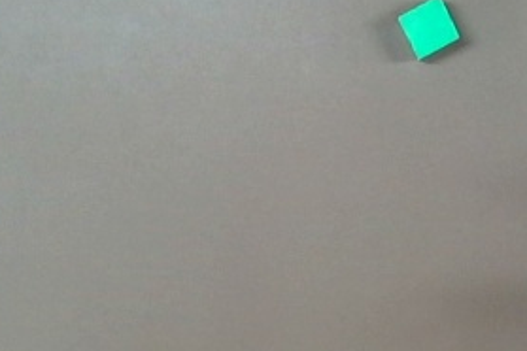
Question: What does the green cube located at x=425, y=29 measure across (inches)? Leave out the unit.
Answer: 1.3

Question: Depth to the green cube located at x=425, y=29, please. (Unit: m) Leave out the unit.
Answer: 0.541

